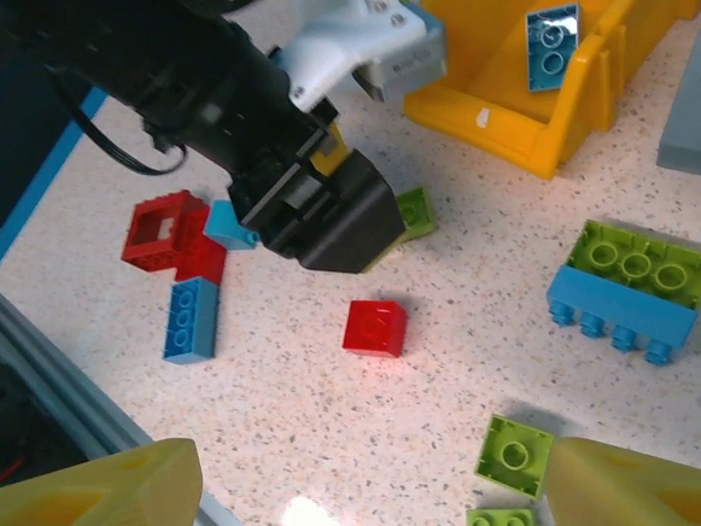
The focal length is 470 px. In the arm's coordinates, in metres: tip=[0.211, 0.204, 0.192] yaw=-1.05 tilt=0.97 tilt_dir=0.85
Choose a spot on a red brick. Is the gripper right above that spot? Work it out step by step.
Red brick: pixel (375, 327)
Where the gripper would land: (515, 486)
Error right in the picture ~ -0.070 m
Error up in the picture ~ 0.091 m
Picture right, in the arm's axes = (cos(yaw), sin(yaw)) = (cos(-1.05), sin(-1.05)) = (0.498, -0.867)
Picture up, in the arm's axes = (-sin(yaw), cos(yaw)) = (0.867, 0.498)
Move = error right * picture right + error up * picture up = -0.070 * (0.498, -0.867) + 0.091 * (0.867, 0.498) = (0.044, 0.106) m
Goal = tip + move = (0.211, 0.204) + (0.044, 0.106) = (0.255, 0.310) m
Distance to move = sqrt(0.044**2 + 0.106**2) = 0.115 m
Lined up (within 0.02 m)? 0.115 >= 0.02, so no
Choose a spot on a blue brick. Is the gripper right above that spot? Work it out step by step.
Blue brick: pixel (192, 317)
Where the gripper would land: (515, 486)
Error right in the picture ~ -0.226 m
Error up in the picture ~ 0.125 m
Picture right, in the arm's axes = (cos(yaw), sin(yaw)) = (cos(-1.05), sin(-1.05)) = (0.498, -0.867)
Picture up, in the arm's axes = (-sin(yaw), cos(yaw)) = (0.867, 0.498)
Move = error right * picture right + error up * picture up = -0.226 * (0.498, -0.867) + 0.125 * (0.867, 0.498) = (-0.004, 0.258) m
Goal = tip + move = (0.211, 0.204) + (-0.004, 0.258) = (0.207, 0.462) m
Distance to move = sqrt((-0.004)**2 + 0.258**2) = 0.258 m
Lined up (within 0.02 m)? 0.258 >= 0.02, so no
